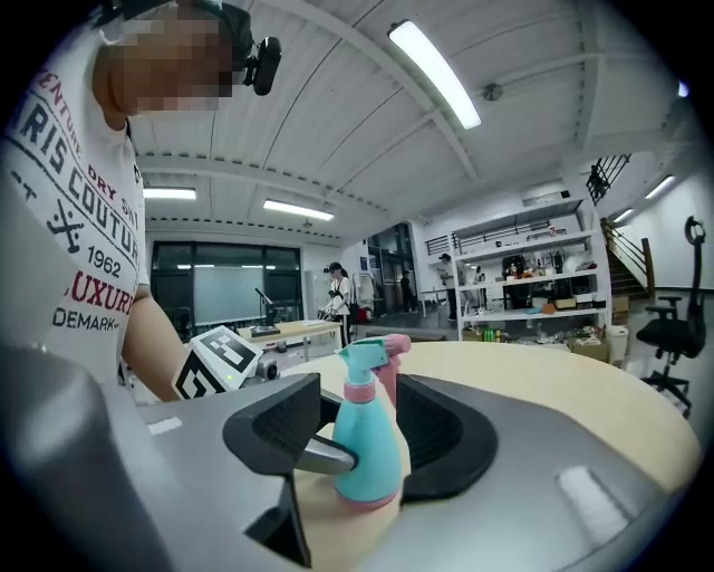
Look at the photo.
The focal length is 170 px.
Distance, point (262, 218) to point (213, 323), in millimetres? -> Close to 2508 millimetres.
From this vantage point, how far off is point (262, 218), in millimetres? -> Looks like 3086 millimetres.
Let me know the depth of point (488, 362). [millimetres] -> About 437 millimetres.
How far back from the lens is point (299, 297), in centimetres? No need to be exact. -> About 433 centimetres from the camera.
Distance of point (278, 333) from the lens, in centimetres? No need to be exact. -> It's roughly 137 centimetres from the lens.
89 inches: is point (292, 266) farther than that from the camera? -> yes
